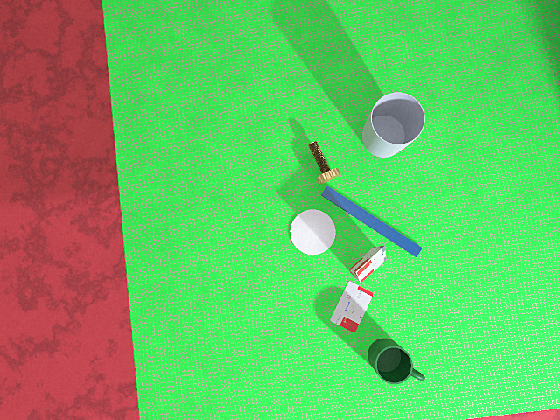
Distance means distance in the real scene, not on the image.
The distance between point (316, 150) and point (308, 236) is 170 mm.
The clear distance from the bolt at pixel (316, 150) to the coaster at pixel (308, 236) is 50 mm.
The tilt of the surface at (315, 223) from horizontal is 0°.
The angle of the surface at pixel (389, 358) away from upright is 90°.
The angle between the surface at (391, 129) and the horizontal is 0°.
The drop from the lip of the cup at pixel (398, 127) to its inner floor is 125 mm.
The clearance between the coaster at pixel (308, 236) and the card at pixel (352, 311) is 75 mm.
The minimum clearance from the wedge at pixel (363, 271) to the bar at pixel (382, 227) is 27 mm.
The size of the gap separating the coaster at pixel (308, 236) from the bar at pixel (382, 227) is 26 mm.
